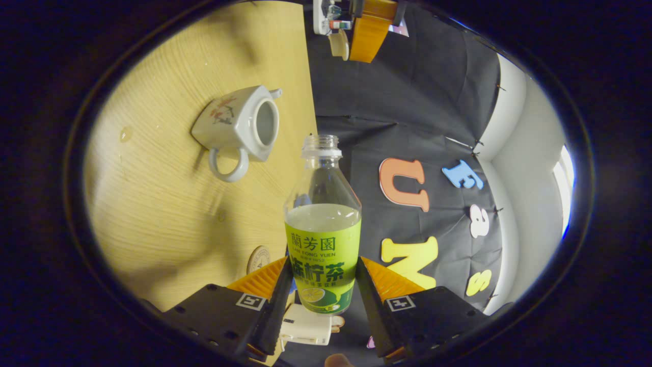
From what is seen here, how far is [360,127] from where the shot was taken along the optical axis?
0.97 meters

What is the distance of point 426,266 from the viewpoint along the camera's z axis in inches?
22.35

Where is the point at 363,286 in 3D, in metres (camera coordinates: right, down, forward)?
(0.026, 0.082, 0.096)

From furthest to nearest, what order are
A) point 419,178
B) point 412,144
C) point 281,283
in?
point 412,144
point 419,178
point 281,283

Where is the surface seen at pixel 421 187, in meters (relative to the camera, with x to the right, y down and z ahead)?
(0.524, -0.002, 0.808)

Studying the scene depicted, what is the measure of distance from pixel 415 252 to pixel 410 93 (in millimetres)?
944

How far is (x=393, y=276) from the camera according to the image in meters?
0.09

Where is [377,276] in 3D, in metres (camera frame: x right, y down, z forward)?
(0.035, 0.070, 0.095)

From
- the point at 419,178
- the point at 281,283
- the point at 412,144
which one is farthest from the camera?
the point at 412,144

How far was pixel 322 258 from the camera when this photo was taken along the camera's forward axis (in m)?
0.10

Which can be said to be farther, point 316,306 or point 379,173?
point 379,173

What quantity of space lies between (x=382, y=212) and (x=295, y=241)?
665 mm

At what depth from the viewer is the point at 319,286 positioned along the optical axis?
0.10 m

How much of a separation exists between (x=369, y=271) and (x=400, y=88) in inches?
38.63

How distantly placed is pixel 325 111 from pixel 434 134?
868 mm

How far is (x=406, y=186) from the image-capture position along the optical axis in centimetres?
79.6

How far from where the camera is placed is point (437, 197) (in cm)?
78.7

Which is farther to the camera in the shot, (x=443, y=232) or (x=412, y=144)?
(x=412, y=144)

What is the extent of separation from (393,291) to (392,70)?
1107 mm

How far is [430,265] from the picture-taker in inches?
22.37

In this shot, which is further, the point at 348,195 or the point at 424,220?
the point at 424,220

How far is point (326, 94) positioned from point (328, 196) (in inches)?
35.00

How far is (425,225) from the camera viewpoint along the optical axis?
687 millimetres
